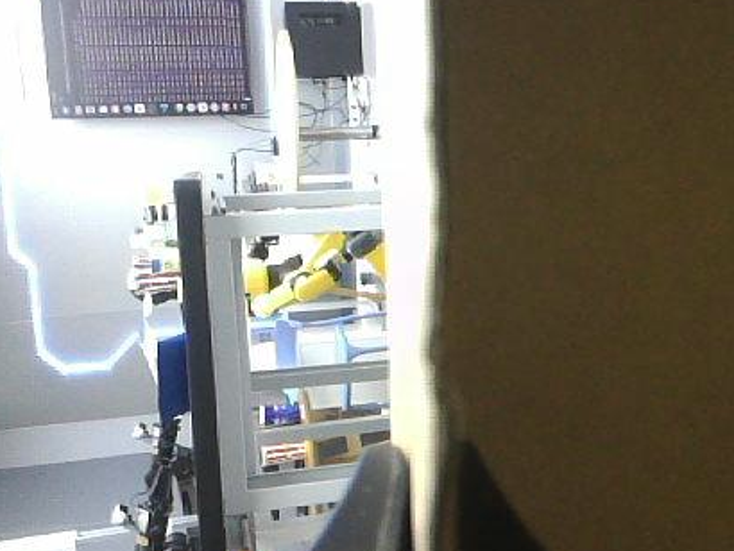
Relative to the camera, the spot at (x=13, y=278) sits at a depth of 515cm.
A straight line from the spot at (x=274, y=378) to the spot at (x=13, y=278) would be 296cm long.
As the crow flies, the spot at (x=253, y=56) to the spot at (x=265, y=31) is 16cm.
The range from the camera to the spot at (x=253, y=56) is 519cm.
The z-distance from the camera to the spot at (x=110, y=437) is 530cm.
